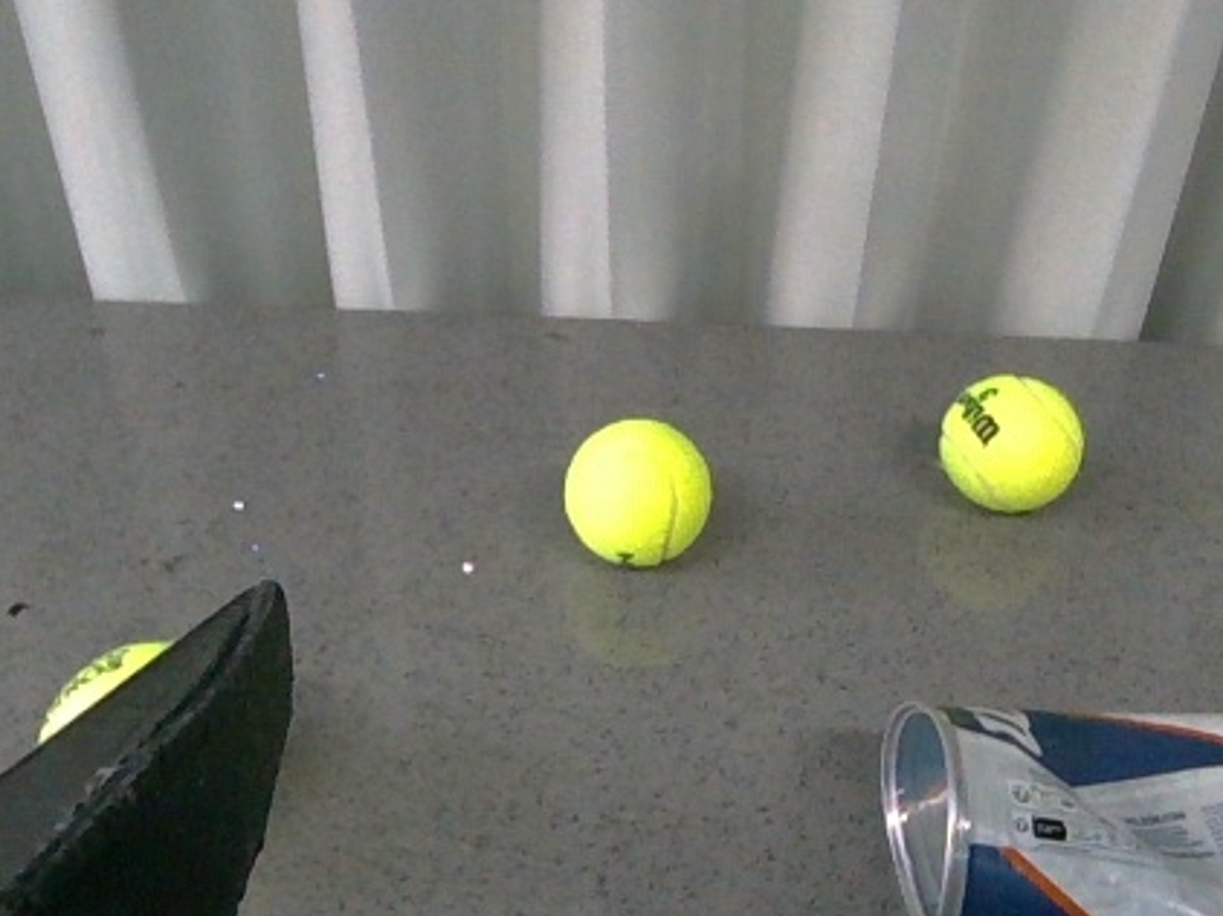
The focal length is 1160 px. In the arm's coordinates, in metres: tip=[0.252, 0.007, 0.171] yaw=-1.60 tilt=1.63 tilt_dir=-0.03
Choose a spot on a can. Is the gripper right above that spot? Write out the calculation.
Can: at (1099, 868)
Going straight down, the gripper lands: below the image
Offset right in the image ≈ 0.126 m
Offset up in the image ≈ 0.153 m
Image right, in the arm's axes = (cos(yaw), sin(yaw)) = (cos(-1.60), sin(-1.60)) = (-0.029, -1.000)
Image up, in the arm's axes = (-sin(yaw), cos(yaw)) = (1.000, -0.029)
Move = offset right × image right + offset up × image up = 0.126 × (-0.029, -1.000) + 0.153 × (1.000, -0.029) = (0.149, -0.130) m
Target = tip + move = (0.252, 0.007) + (0.149, -0.130) = (0.401, -0.123) m
Distance to move = √(0.149² + (-0.130)²) = 0.198 m
Lined up (within 0.02 m)? 0.198 ≥ 0.02, so no
